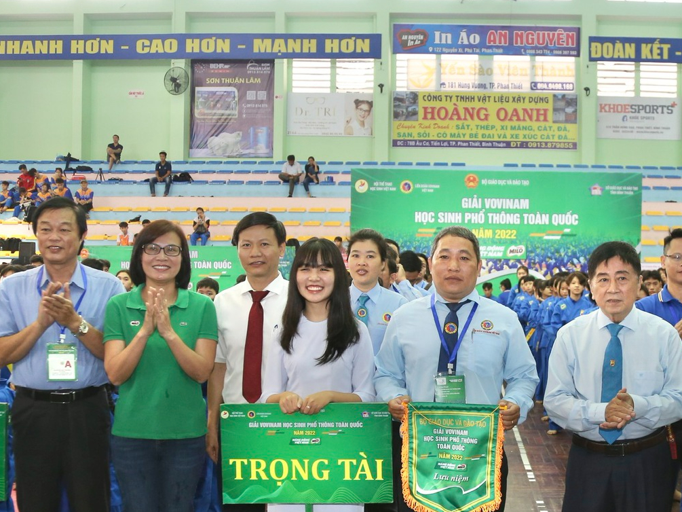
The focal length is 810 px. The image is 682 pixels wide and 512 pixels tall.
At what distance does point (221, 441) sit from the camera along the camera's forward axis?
127 inches

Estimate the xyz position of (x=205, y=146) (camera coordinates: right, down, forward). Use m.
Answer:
(-3.71, -3.04, 23.86)

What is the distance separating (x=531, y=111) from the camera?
22.0m

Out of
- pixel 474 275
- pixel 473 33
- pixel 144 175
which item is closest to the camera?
pixel 474 275

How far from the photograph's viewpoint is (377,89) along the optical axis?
886 inches

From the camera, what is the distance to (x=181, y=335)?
139 inches

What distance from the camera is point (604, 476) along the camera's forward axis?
9.57ft

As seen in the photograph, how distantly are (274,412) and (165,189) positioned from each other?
18.0 metres

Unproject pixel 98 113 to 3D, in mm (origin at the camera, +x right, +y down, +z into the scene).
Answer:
(-6786, -4031, 24762)

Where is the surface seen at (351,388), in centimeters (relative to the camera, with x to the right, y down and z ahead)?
(5, 55, 339)

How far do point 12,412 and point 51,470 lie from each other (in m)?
0.31

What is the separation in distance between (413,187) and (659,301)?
6.56 metres

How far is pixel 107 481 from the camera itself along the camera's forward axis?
146 inches

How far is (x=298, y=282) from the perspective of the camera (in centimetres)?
333

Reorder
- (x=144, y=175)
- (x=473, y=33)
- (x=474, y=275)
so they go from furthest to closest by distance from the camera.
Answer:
(x=144, y=175) → (x=473, y=33) → (x=474, y=275)

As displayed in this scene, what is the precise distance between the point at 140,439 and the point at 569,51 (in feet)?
57.6

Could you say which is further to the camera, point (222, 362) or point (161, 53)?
point (161, 53)

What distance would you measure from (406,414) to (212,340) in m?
0.95

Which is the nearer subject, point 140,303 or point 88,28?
point 140,303

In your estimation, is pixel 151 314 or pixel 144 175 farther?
pixel 144 175

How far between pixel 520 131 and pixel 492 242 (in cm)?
1190

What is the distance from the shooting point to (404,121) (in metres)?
22.5
